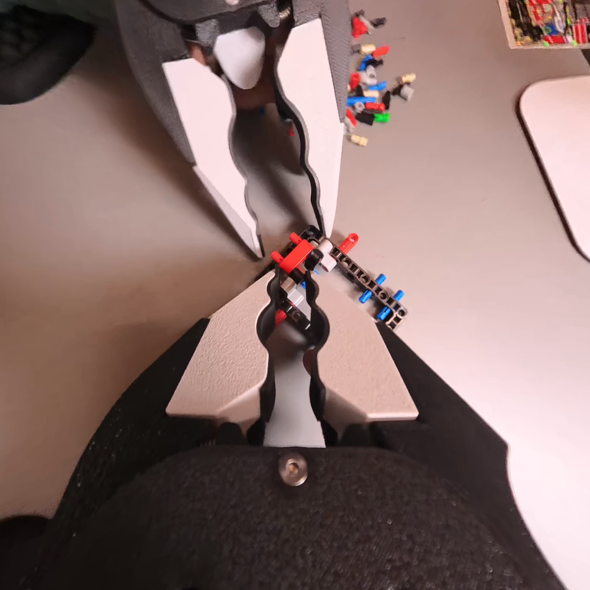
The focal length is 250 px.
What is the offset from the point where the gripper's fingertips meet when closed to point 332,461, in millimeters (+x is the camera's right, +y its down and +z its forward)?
(8, 48, -102)

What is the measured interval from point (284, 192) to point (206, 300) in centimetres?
10.0

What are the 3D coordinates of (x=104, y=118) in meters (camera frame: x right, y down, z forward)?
(-0.155, -0.144, 0.202)

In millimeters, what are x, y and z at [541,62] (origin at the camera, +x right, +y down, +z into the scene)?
(215, -203, 216)

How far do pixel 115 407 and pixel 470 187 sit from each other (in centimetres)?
24.9

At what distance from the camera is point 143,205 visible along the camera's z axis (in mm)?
186

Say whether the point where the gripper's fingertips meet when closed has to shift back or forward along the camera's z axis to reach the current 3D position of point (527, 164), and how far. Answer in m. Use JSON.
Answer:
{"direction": "forward", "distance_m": 0.042}

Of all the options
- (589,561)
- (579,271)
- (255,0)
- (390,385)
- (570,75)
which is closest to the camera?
(390,385)

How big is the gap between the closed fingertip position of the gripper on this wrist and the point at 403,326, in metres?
0.083

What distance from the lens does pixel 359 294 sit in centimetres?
17.2

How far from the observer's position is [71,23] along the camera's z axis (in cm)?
20.5

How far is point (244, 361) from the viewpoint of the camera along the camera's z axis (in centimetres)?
7.7

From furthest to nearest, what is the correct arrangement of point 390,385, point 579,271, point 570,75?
point 570,75
point 579,271
point 390,385

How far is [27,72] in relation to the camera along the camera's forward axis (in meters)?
0.195

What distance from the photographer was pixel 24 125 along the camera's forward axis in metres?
0.200

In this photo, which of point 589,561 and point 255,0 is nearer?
point 255,0

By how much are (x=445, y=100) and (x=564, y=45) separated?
5.07 inches

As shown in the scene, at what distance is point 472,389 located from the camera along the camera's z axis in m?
0.159

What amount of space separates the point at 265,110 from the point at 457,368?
24.3 centimetres

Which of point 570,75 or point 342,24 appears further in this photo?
point 570,75

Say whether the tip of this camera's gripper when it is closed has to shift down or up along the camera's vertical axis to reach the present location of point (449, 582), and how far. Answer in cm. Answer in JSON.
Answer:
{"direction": "down", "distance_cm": 5.8}

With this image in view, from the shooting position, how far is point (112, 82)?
20.9 centimetres

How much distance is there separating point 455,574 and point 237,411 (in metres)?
0.050

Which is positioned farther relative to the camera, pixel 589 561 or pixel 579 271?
pixel 579 271

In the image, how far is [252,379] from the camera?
0.072 m

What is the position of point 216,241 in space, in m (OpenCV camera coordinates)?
(-0.057, -0.039, 0.180)
